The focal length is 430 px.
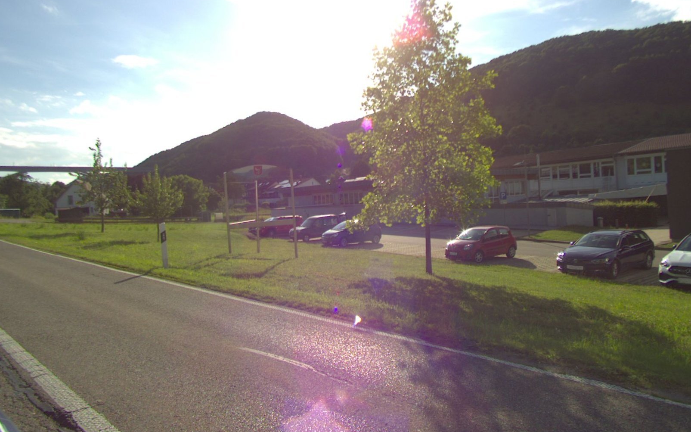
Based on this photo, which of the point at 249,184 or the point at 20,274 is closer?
the point at 20,274

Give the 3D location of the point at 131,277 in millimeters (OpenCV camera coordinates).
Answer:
(-4579, 1288, 9148)

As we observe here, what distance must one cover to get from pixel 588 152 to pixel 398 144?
153ft

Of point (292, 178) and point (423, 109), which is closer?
point (423, 109)

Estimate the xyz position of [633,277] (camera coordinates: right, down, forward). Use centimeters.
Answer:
(980, 201, 1494)

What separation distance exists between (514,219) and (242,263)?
91.3ft

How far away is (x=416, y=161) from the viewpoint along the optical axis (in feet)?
36.4

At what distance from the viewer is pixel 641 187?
42.7m

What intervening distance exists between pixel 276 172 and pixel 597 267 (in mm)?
11866

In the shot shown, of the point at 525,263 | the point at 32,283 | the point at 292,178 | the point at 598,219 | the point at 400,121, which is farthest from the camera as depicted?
the point at 598,219

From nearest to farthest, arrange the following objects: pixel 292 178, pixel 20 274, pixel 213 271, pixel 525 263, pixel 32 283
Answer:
pixel 32 283 → pixel 20 274 → pixel 213 271 → pixel 292 178 → pixel 525 263

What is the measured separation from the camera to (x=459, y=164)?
13.1 metres

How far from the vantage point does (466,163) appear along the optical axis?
1338cm

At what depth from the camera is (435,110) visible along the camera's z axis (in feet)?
42.0

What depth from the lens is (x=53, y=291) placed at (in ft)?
24.6

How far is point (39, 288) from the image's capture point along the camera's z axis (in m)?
7.80

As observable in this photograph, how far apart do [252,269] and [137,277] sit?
3.27m

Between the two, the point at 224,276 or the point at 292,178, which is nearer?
the point at 224,276

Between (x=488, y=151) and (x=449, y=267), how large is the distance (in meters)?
5.27

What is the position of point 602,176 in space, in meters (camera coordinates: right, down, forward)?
(26.82, -4.01, 45.43)

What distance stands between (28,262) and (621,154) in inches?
1913

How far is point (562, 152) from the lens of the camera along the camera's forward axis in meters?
54.6

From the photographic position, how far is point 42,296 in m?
7.15
